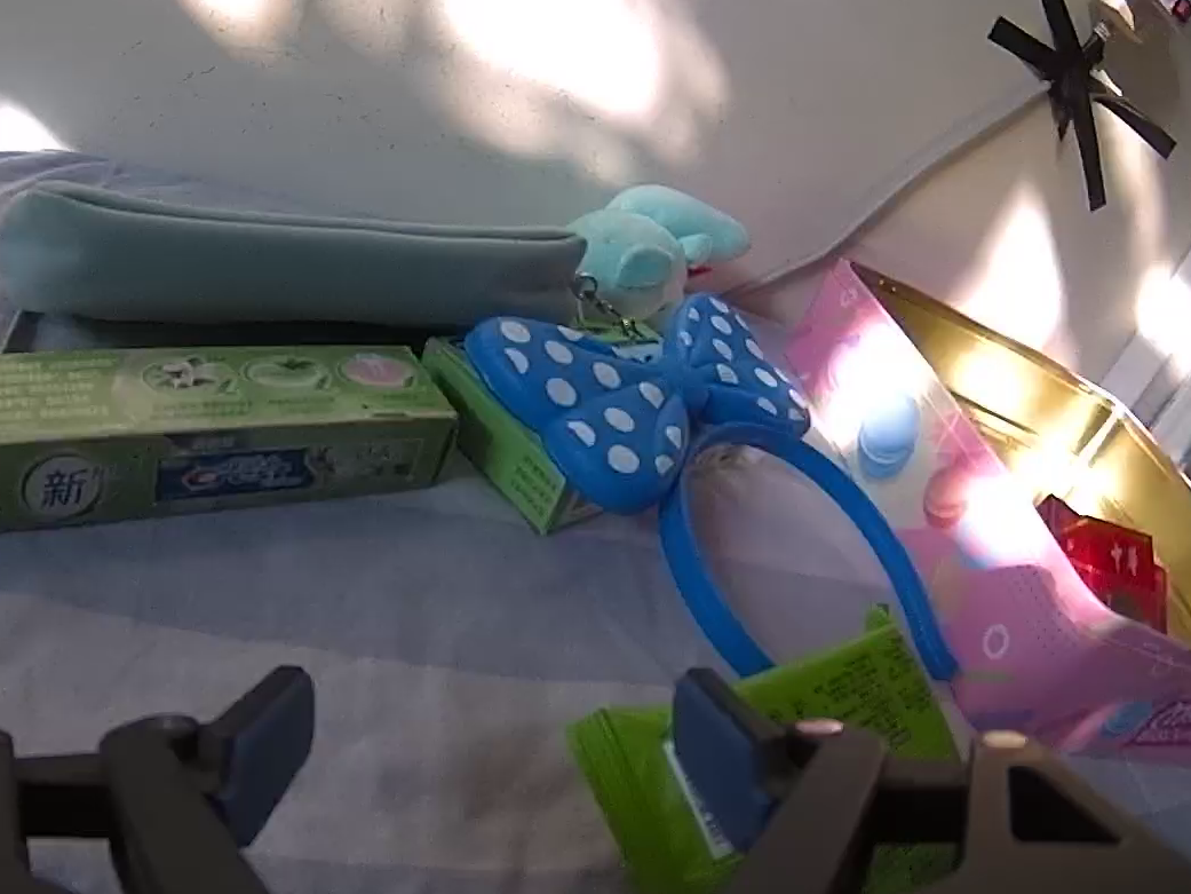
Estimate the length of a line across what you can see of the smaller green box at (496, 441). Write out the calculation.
Real size ≈ 8.0 cm
Edge pixels: (423, 358), (569, 525)
Apparent size = √((569 - 423)² + (525 - 358)²) = 222 px
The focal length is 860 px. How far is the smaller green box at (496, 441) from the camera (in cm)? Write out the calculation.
Distance = focal length · real size / apparent size = 860 · 8.0 / 222 = 31.0 cm
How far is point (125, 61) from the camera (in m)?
0.374
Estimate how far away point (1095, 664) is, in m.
0.252
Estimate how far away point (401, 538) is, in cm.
25.8
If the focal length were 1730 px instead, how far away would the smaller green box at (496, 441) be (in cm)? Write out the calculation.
Distance = focal length · real size / apparent size = 1730 · 8.0 / 222 = 62.3 cm
